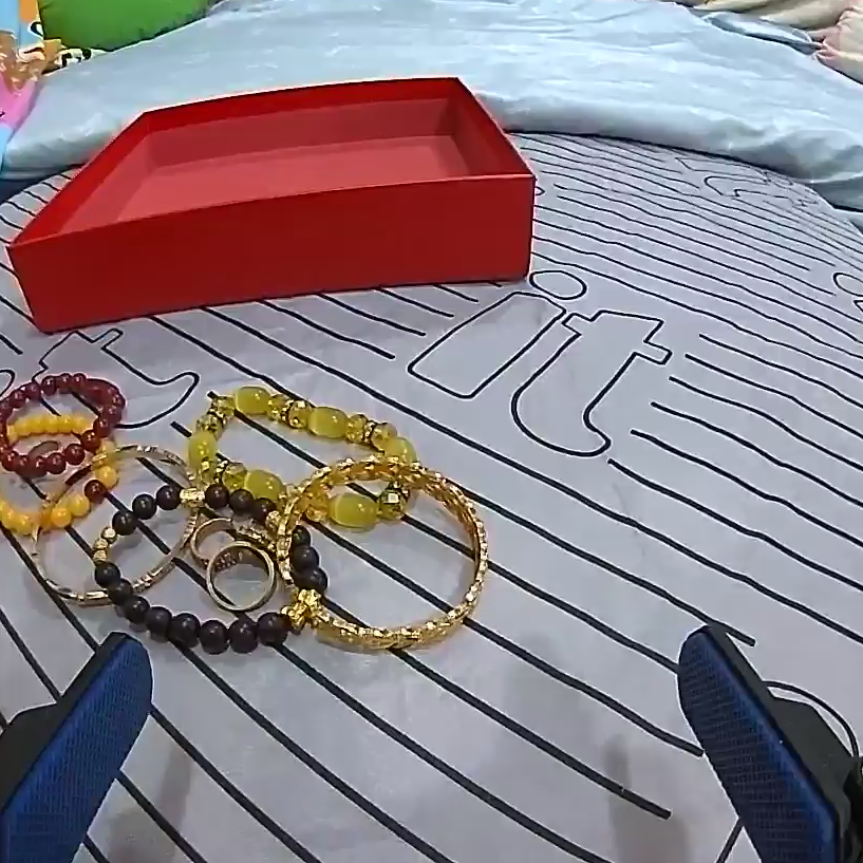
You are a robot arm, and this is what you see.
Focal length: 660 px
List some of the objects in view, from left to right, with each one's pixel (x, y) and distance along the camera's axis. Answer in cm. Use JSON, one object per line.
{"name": "black bead bracelet", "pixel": [243, 635], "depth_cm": 16.2}
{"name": "gold bangle", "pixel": [307, 605], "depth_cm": 16.8}
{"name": "gold bangle", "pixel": [350, 509], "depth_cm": 19.1}
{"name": "red box", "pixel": [366, 185], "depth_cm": 24.6}

